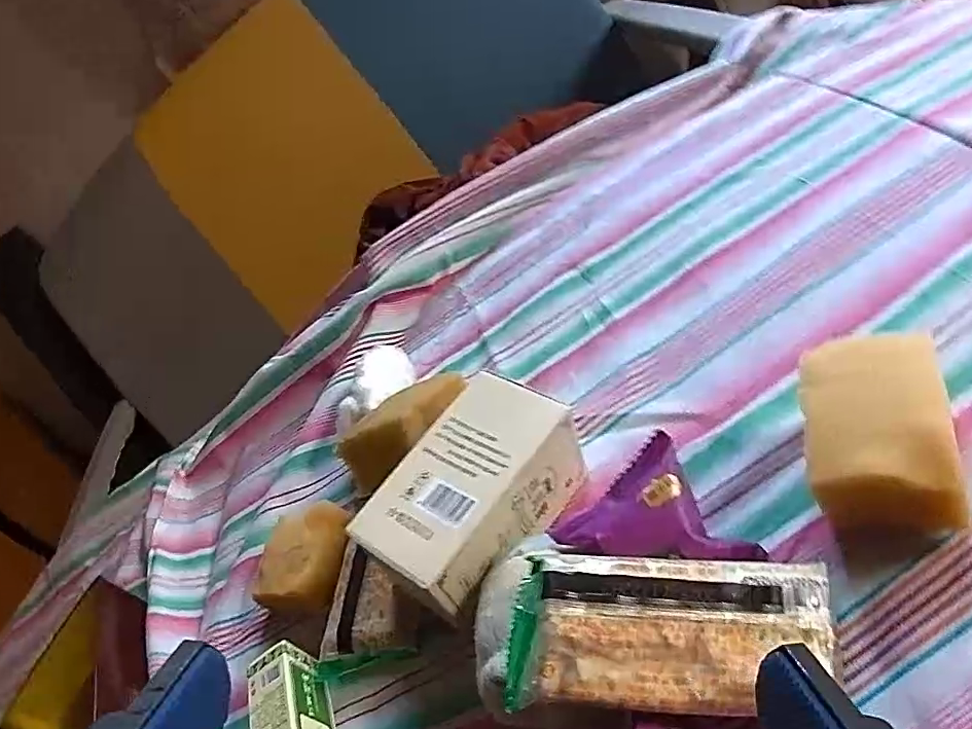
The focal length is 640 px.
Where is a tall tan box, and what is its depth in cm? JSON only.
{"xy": [497, 466], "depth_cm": 25.8}
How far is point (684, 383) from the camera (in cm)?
30.0
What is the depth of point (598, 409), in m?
0.325
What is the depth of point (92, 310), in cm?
103.7
